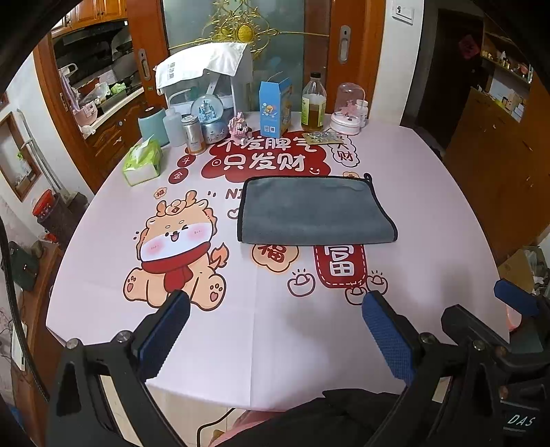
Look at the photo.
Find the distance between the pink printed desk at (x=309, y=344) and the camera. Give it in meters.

approximately 0.278 meters

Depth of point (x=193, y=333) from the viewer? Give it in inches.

approximately 11.3 inches

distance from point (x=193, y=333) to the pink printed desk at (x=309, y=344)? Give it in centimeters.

approximately 17.9 centimeters

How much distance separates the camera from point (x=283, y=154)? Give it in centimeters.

approximately 54.5 centimeters

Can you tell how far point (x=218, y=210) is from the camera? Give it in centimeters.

approximately 43.0 centimeters

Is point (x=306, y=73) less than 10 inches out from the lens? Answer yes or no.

no

